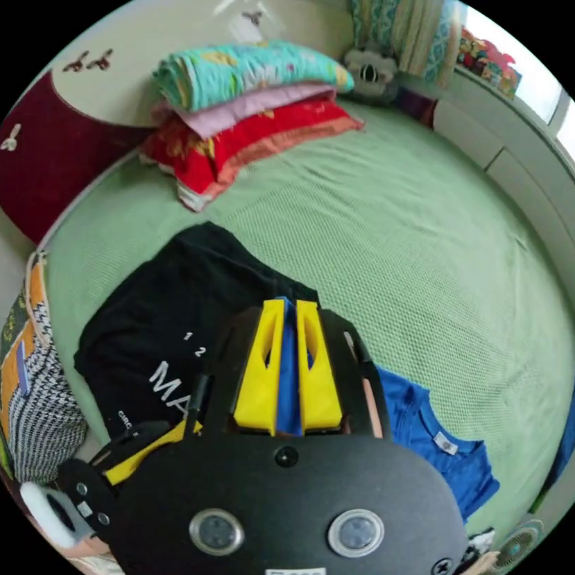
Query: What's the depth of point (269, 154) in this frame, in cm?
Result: That's 50.7 cm.
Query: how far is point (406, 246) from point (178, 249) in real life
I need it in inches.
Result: Estimated: 17.4 in.
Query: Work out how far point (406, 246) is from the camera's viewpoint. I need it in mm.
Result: 378 mm, roughly.
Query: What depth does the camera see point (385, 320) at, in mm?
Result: It's roughly 309 mm from the lens.
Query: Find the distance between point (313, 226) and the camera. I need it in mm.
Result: The camera is 394 mm from point (313, 226).
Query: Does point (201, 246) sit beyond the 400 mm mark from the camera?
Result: no
